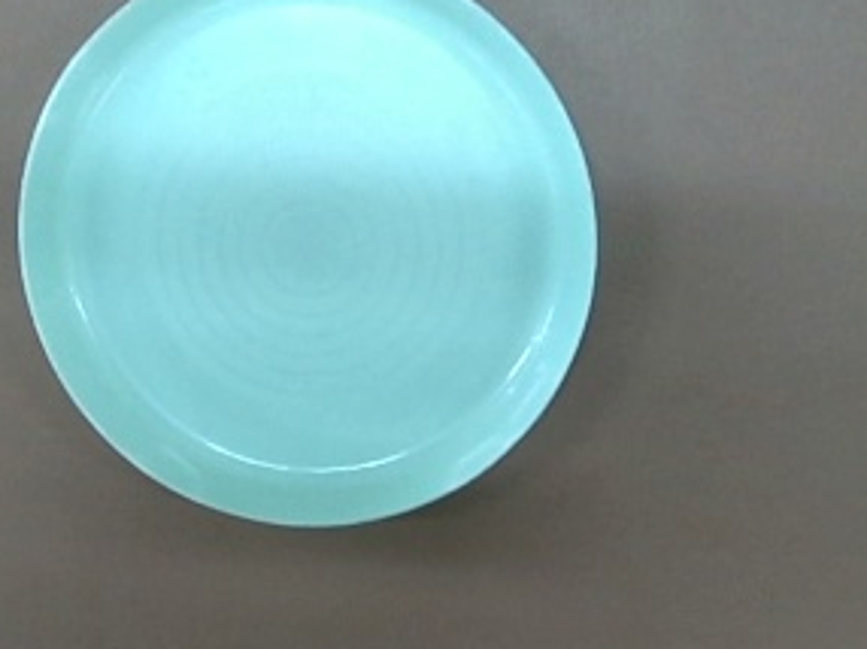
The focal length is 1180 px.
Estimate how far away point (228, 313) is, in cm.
40.3
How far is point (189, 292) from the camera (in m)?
0.40
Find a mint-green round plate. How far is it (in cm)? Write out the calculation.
Position in the image: (307, 210)
Edge pixels: (19, 235), (595, 235)
Size in the image = 595 − 19 = 576 px
Real size ≈ 18.8 cm
Depth = focal length × real size ÷ size in the image = 1180 × 18.8 ÷ 576 = 38.5 cm
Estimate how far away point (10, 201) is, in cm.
39.8
